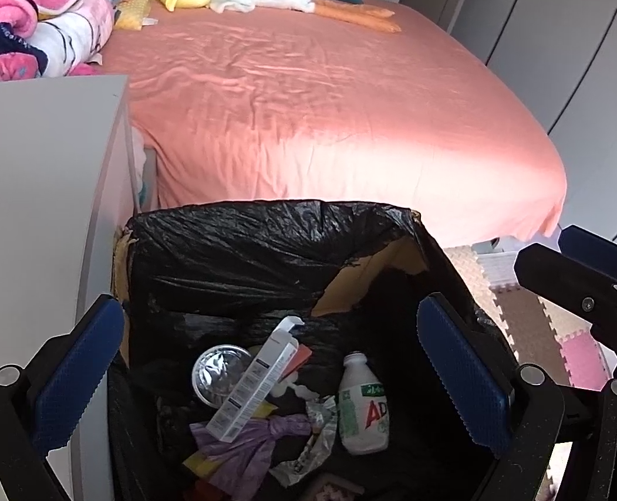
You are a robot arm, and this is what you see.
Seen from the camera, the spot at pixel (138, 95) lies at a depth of 691 millimeters.
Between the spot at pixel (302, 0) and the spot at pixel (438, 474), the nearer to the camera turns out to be the spot at pixel (438, 474).
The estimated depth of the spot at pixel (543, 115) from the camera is 1744 millimeters.
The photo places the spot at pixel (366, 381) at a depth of 446 millimeters.
